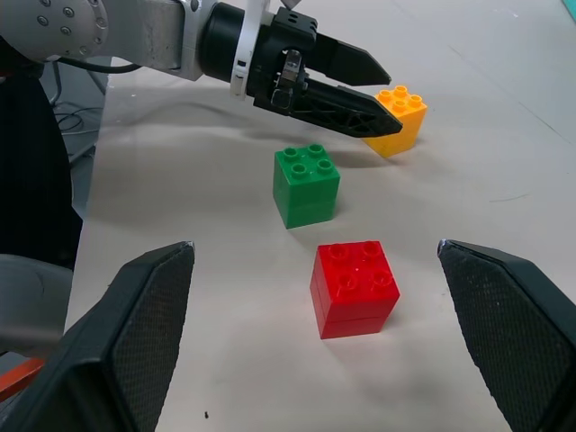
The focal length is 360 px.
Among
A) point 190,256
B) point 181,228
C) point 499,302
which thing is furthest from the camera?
point 181,228

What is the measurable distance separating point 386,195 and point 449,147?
0.087 meters

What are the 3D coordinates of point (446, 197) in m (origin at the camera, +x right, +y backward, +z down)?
(0.113, -0.246, -0.013)

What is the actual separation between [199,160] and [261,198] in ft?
0.187

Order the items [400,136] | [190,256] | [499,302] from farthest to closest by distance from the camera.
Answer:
[400,136] > [190,256] > [499,302]

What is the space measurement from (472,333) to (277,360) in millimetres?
100

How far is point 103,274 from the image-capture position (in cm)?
19.1

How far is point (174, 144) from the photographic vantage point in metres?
0.265

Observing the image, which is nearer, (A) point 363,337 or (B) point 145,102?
(A) point 363,337

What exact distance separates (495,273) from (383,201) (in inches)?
6.55

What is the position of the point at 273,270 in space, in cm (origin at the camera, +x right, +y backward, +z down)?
(-0.6, -19.9, 3.0)

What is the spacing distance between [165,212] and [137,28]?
108 mm

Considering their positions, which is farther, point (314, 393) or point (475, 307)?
point (314, 393)

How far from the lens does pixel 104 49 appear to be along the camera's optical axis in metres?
0.209

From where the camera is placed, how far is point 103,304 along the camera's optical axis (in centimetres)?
6.6

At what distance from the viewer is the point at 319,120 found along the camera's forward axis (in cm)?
22.9

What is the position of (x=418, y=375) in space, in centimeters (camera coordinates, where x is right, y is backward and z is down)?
(6.2, -16.3, 7.3)

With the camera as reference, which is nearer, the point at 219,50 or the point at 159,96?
the point at 219,50

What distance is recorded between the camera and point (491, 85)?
36.0 cm

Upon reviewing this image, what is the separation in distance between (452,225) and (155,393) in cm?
20.9

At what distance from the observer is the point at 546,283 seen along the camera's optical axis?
7.0 cm

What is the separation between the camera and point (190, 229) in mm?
214

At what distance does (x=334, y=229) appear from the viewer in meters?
0.222
